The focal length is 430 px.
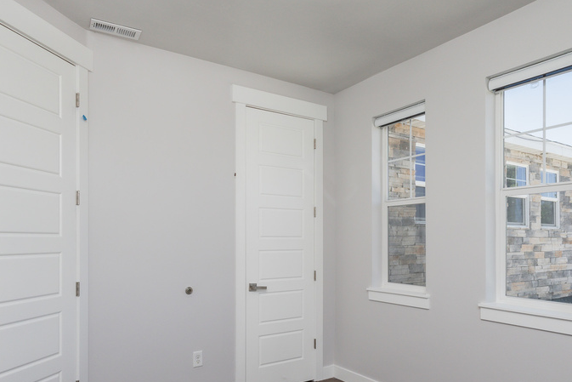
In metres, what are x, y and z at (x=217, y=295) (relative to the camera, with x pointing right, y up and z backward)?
(-0.56, -0.87, -3.60)

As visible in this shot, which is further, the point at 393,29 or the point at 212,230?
the point at 212,230

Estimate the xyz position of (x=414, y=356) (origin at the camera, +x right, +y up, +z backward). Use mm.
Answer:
(1019, -1304, -3320)

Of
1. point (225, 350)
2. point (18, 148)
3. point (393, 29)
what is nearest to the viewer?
point (18, 148)

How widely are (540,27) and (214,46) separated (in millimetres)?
2253

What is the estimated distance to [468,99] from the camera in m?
3.03

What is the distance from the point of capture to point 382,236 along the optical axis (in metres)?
3.91

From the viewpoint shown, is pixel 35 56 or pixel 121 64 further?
pixel 121 64

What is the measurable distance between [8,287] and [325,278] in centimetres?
259

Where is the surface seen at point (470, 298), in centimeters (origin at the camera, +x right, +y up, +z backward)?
(129, -75, -292)

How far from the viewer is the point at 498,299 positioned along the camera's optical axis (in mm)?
2853

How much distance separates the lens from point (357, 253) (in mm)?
4026

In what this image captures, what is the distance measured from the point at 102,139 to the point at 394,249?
252 cm

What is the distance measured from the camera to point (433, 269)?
3.21 m

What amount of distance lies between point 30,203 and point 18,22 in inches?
40.6

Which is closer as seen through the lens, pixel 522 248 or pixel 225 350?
pixel 522 248

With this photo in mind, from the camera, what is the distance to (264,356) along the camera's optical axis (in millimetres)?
3794

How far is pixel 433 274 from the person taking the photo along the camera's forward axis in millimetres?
3210

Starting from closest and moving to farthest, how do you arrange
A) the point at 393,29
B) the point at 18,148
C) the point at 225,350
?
1. the point at 18,148
2. the point at 393,29
3. the point at 225,350

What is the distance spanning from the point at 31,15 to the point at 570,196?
3387 mm

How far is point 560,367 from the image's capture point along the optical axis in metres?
2.35

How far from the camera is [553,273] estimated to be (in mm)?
2561

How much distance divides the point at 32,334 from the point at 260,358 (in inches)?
71.6
